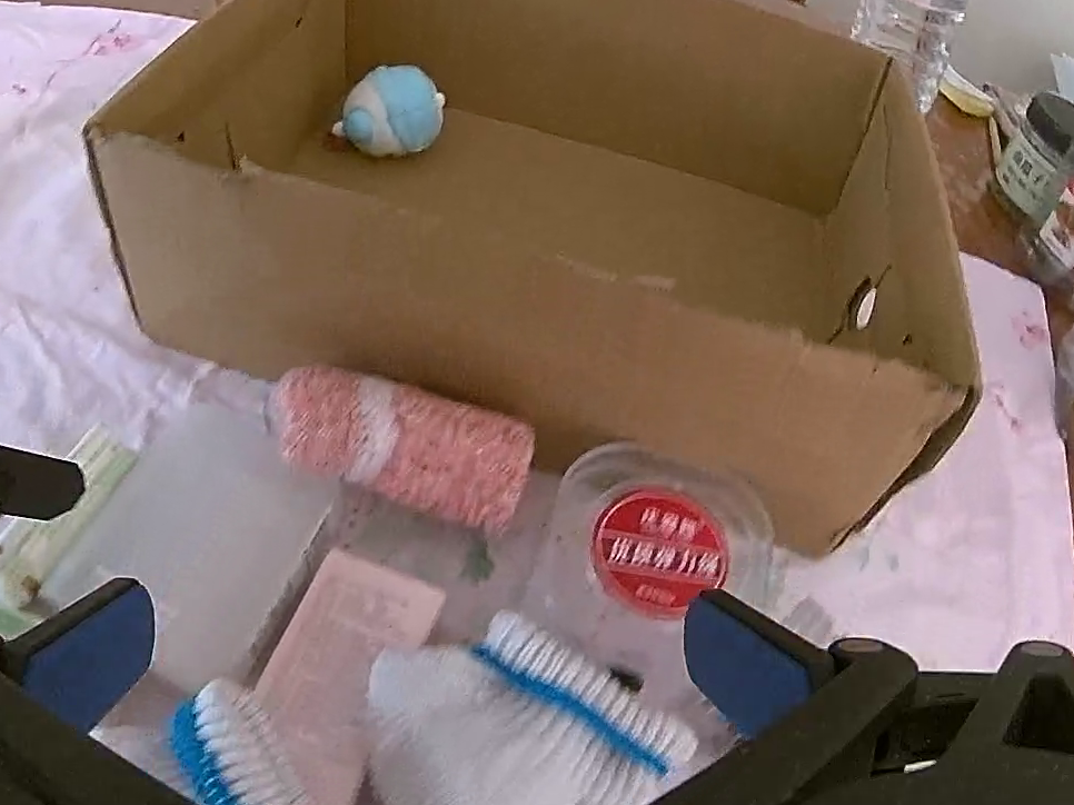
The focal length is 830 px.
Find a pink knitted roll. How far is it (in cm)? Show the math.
Pixel: (407, 445)
Edge pixels: (268, 405), (526, 484)
Apparent size = √((526 − 268)² + (484 − 405)²) = 270 px
True size ≈ 8.1 cm
Distance from the camera = focal length × true size / apparent size = 830 × 8.1 / 270 = 24.9 cm
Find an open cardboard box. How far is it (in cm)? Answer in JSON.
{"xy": [540, 328], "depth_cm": 23.8}
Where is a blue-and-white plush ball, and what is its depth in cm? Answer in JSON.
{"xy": [393, 111], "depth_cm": 37.8}
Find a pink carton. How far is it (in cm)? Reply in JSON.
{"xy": [351, 628], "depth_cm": 23.4}
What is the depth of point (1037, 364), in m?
0.358
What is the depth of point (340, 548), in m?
0.274
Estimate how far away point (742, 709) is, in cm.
10.7
